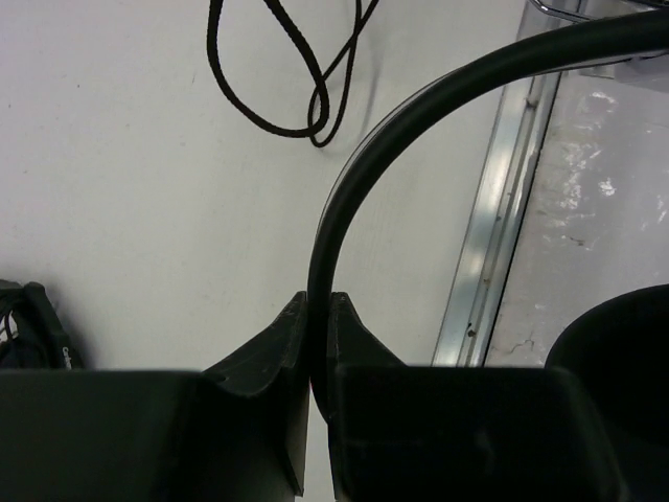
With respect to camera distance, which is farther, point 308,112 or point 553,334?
point 308,112

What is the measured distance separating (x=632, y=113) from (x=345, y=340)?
316mm

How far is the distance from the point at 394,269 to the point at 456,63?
17.3cm

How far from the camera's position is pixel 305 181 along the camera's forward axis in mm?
353

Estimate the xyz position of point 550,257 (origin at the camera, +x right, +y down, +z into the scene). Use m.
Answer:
(0.161, 0.001, 0.308)

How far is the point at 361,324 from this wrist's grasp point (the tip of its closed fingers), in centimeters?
4.1

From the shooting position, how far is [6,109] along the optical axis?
42.1 centimetres

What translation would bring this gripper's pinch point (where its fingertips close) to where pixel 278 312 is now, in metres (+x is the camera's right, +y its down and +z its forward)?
(-0.046, 0.033, 0.209)

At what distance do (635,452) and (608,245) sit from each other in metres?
0.184

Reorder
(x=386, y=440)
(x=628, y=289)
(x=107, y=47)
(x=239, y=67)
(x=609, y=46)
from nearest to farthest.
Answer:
1. (x=386, y=440)
2. (x=609, y=46)
3. (x=628, y=289)
4. (x=239, y=67)
5. (x=107, y=47)

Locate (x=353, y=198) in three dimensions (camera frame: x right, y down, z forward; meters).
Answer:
(0.004, -0.016, 0.112)

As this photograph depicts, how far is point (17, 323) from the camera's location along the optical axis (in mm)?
369

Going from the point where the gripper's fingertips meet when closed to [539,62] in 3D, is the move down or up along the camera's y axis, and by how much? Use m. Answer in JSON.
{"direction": "up", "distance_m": 0.059}

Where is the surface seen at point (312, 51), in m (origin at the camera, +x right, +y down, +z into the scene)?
(-0.022, -0.175, 0.348)

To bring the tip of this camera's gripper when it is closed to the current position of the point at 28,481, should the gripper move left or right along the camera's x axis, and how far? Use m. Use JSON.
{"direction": "left", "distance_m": 0.017}

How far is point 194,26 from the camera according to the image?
37.5 centimetres

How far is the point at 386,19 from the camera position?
13.30 inches

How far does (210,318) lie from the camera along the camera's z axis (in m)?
0.373

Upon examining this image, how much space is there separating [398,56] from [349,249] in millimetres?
164

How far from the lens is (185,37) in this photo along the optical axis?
377 millimetres

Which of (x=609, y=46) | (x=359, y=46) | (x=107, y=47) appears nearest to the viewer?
(x=609, y=46)

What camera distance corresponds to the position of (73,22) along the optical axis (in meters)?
0.403

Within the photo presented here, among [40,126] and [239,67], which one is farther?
[40,126]

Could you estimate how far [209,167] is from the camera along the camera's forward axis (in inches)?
14.65

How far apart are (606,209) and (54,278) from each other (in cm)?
50.1
